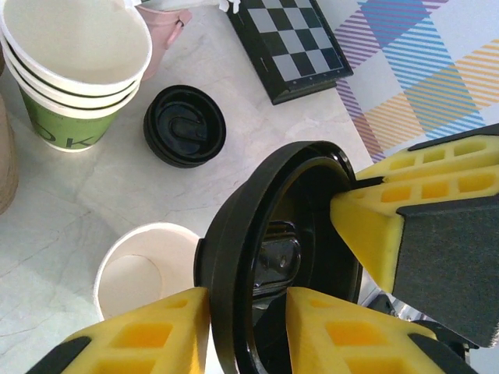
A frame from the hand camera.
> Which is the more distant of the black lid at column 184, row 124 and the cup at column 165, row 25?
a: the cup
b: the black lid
b
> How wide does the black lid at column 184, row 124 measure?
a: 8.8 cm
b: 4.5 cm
a
